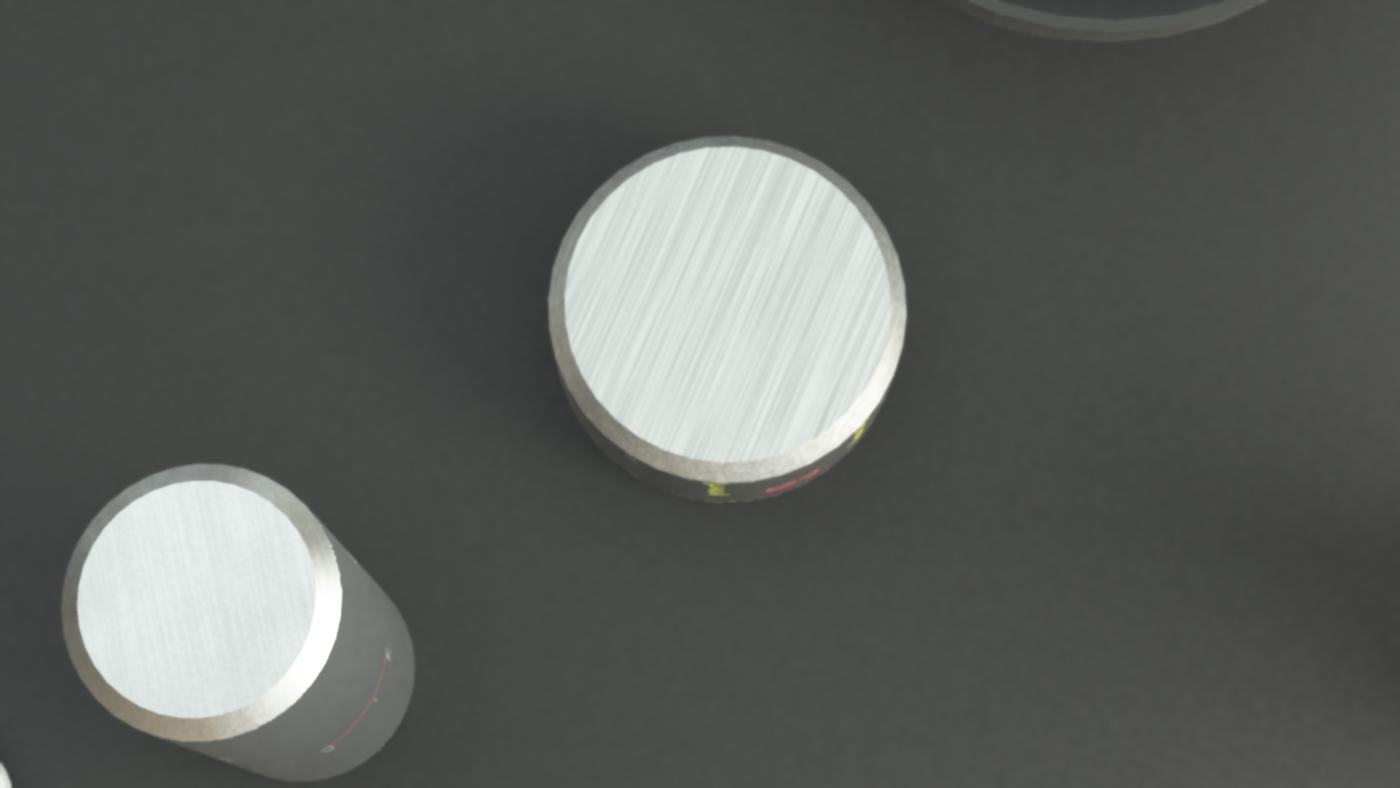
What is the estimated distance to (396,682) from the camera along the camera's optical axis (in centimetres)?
55.1

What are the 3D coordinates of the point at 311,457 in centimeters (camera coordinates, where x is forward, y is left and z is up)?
(59.7, 9.6, -1.6)

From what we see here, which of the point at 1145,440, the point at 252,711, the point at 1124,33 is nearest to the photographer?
the point at 252,711

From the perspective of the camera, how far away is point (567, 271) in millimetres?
571

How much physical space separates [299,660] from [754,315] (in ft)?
0.529

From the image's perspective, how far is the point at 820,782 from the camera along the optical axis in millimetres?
580

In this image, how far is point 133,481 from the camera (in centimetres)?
59.5

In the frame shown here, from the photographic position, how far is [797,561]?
592 mm

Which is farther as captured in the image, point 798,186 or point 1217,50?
point 1217,50

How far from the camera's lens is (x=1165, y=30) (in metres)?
0.563

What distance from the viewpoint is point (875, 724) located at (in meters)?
0.583

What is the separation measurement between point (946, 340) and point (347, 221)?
6.05 inches

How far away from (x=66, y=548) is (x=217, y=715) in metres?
0.158

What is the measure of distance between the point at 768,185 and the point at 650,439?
6.8cm

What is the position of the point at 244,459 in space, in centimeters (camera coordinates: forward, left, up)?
(59.7, 11.2, -1.6)

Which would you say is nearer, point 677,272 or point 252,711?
point 252,711

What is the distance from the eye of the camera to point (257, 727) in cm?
45.4

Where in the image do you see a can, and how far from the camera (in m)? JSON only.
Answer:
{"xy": [726, 318], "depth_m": 0.569}
